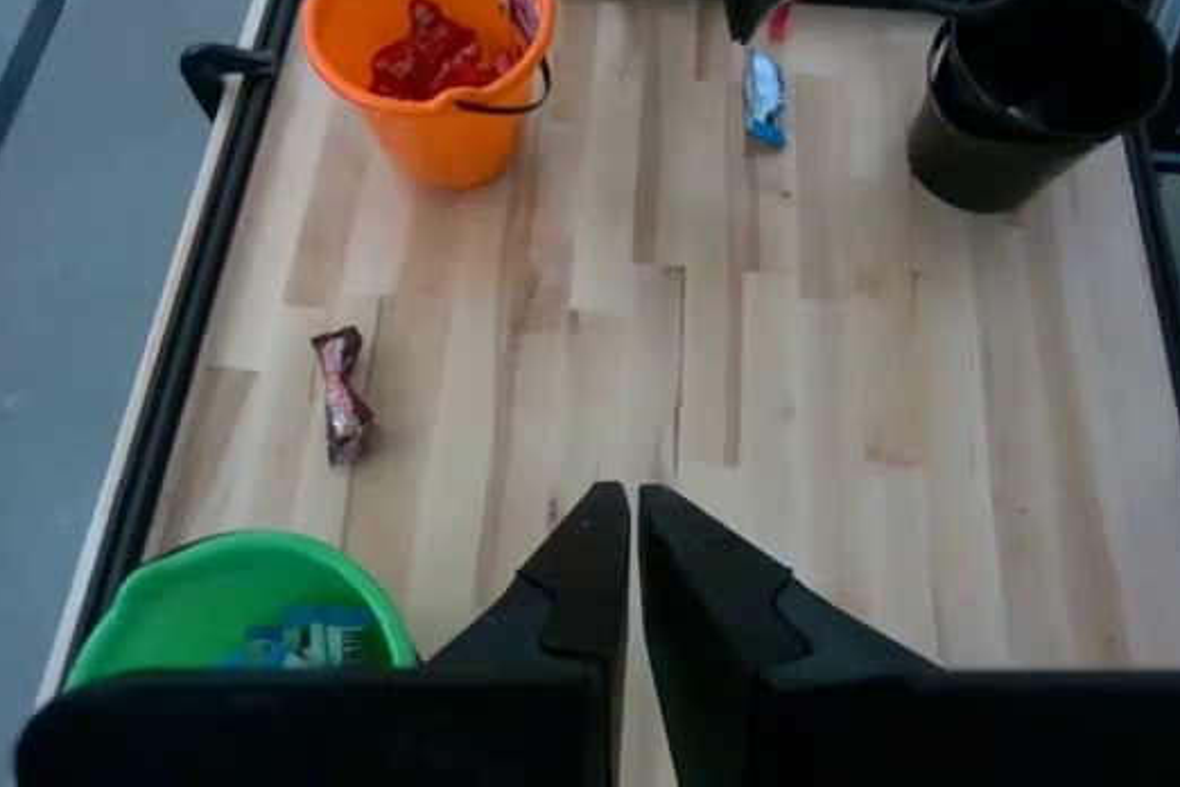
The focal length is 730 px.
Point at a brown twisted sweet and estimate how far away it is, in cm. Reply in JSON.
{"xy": [340, 396], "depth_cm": 50.3}
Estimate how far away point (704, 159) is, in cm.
60.0
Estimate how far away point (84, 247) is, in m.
1.52
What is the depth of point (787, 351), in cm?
54.3
